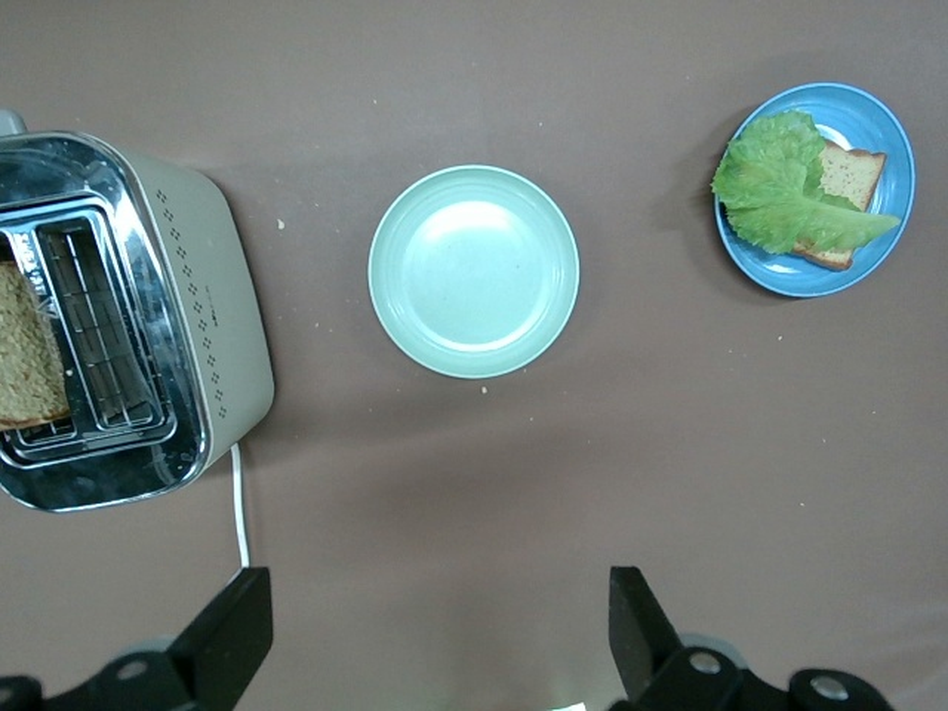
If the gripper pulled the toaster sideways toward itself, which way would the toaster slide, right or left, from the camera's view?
right
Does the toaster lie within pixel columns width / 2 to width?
no
